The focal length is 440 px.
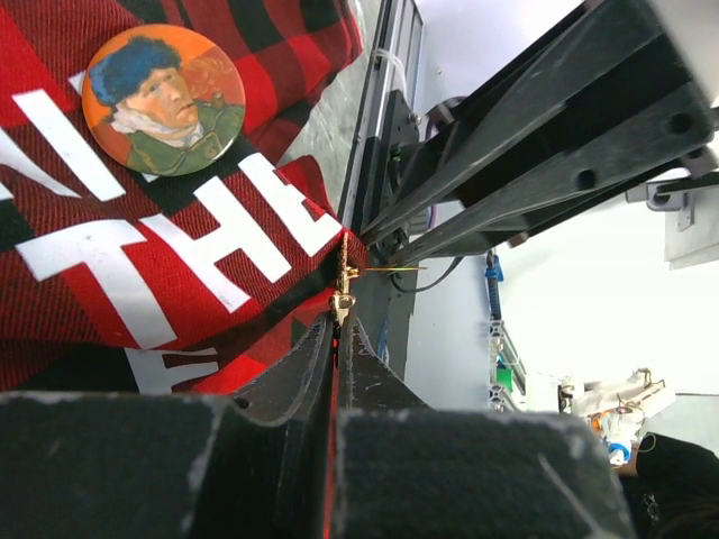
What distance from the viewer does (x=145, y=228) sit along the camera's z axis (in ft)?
0.410

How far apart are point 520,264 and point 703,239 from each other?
1.371 feet

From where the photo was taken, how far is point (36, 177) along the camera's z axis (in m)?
0.117

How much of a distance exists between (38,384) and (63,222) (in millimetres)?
45

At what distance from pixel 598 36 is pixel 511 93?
0.105ft

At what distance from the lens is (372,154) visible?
397 mm

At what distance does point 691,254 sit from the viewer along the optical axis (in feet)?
2.630

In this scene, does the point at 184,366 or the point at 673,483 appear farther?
the point at 673,483

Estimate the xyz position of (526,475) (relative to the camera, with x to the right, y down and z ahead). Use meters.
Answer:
(0.012, 0.014, 0.031)

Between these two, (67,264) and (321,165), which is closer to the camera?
(67,264)

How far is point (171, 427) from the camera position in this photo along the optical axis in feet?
0.108

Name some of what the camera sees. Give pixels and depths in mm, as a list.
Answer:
- plaid shirt (67, 303): 103 mm

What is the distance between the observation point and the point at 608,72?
154mm

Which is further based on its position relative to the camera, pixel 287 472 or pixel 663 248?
pixel 663 248

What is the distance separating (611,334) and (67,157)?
1219 mm

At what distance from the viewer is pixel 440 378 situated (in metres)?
0.524

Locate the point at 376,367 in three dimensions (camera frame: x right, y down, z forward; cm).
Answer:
(0.4, 2.1, 9.7)

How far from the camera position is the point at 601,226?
3.325 ft
